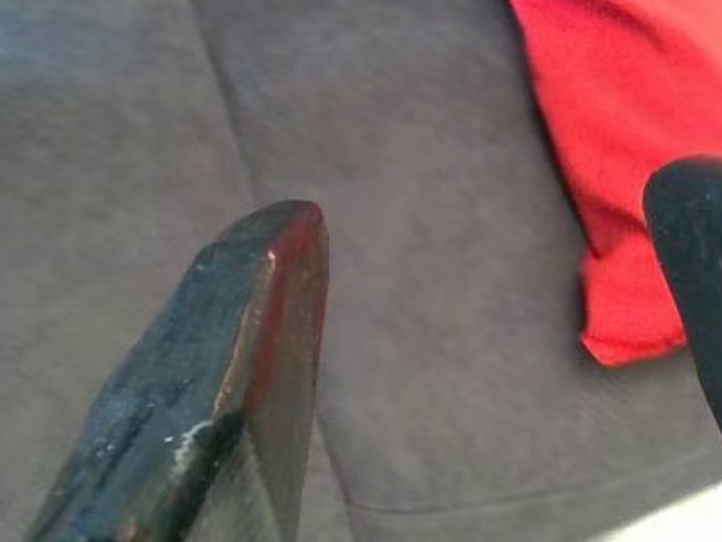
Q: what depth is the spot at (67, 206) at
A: Maybe 37.0 cm.
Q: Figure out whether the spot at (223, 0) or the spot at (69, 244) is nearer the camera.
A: That's the spot at (69, 244).
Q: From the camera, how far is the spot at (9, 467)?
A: Close to 31.7 cm.
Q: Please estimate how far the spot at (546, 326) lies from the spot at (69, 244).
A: 26.1 cm or so.
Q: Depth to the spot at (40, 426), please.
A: Approximately 32.5 cm.
